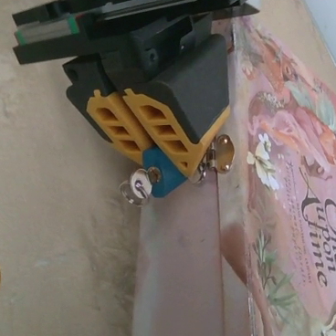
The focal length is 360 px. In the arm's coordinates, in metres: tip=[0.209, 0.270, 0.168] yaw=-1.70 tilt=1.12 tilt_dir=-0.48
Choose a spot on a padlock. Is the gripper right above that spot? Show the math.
Padlock: pixel (165, 180)
Where the gripper would land: (16, 303)
Offset right in the image ~ 0.035 m
Offset up in the image ~ 0.051 m
Image right, in the arm's axes = (cos(yaw), sin(yaw)) = (cos(-1.70), sin(-1.70)) = (-0.129, -0.992)
Image up, in the arm's axes = (-sin(yaw), cos(yaw)) = (0.992, -0.129)
Move = offset right * image right + offset up * image up = 0.035 * (-0.129, -0.992) + 0.051 * (0.992, -0.129) = (0.046, -0.041) m
Target = tip + move = (0.209, 0.270) + (0.046, -0.041) = (0.255, 0.229) m
Distance to move = sqrt(0.046**2 + (-0.041)**2) = 0.062 m
Lined up (within 0.02 m)? 0.062 >= 0.02, so no
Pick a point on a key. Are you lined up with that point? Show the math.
Key: pixel (134, 186)
Where the gripper would land: (16, 303)
Offset right in the image ~ 0.018 m
Offset up in the image ~ 0.044 m
Image right, in the arm's axes = (cos(yaw), sin(yaw)) = (cos(-1.70), sin(-1.70)) = (-0.129, -0.992)
Image up, in the arm's axes = (-sin(yaw), cos(yaw)) = (0.992, -0.129)
Move = offset right * image right + offset up * image up = 0.018 * (-0.129, -0.992) + 0.044 * (0.992, -0.129) = (0.041, -0.024) m
Target = tip + move = (0.209, 0.270) + (0.041, -0.024) = (0.250, 0.246) m
Distance to move = sqrt(0.041**2 + (-0.024)**2) = 0.048 m
Lined up (within 0.02 m)? 0.048 >= 0.02, so no
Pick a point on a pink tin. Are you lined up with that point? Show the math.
Pink tin: pixel (293, 187)
Where the gripper would land: (16, 303)
Offset right in the image ~ 0.131 m
Offset up in the image ~ 0.069 m
Image right, in the arm's axes = (cos(yaw), sin(yaw)) = (cos(-1.70), sin(-1.70)) = (-0.129, -0.992)
Image up, in the arm's axes = (-sin(yaw), cos(yaw)) = (0.992, -0.129)
Move = offset right * image right + offset up * image up = 0.131 * (-0.129, -0.992) + 0.069 * (0.992, -0.129) = (0.052, -0.139) m
Target = tip + move = (0.209, 0.270) + (0.052, -0.139) = (0.261, 0.131) m
Distance to move = sqrt(0.052**2 + (-0.139)**2) = 0.148 m
Lined up (within 0.02 m)? 0.148 >= 0.02, so no
